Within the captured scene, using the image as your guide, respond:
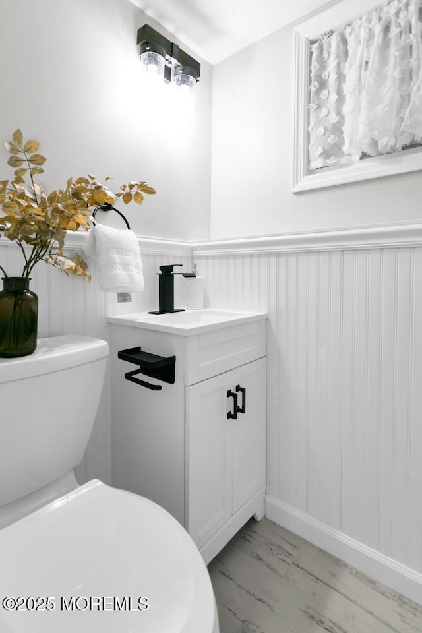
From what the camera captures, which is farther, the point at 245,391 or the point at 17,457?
the point at 245,391

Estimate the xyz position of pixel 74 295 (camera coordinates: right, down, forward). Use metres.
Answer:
(-0.47, -0.07, 1.19)

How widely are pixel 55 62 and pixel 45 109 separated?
170 mm

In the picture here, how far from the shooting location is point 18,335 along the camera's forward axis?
85 centimetres

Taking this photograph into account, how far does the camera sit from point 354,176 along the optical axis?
49.6 inches

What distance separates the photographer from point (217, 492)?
1.17 metres

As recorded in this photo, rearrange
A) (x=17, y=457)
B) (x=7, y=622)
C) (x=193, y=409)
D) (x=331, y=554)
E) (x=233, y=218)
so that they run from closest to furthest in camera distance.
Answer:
(x=7, y=622), (x=17, y=457), (x=193, y=409), (x=331, y=554), (x=233, y=218)

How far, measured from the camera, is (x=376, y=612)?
3.39ft

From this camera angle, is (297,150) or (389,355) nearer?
(389,355)

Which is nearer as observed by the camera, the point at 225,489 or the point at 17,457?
the point at 17,457

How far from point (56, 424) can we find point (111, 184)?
0.89 meters

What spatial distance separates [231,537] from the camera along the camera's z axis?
1248mm

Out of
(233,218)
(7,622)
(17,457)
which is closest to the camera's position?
(7,622)

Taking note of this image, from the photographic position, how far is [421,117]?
3.62ft

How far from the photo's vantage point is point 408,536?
1103mm

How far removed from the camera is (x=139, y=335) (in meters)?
1.17

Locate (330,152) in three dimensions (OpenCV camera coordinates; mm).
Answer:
(455, -623, 1323)

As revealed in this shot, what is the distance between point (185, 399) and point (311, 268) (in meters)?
0.65

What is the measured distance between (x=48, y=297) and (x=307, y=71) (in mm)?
1308

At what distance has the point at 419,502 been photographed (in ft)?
3.55

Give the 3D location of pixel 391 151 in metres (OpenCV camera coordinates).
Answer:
(0.61, -0.56, 1.18)

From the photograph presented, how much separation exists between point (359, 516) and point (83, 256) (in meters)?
1.30

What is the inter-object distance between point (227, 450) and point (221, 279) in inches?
28.1
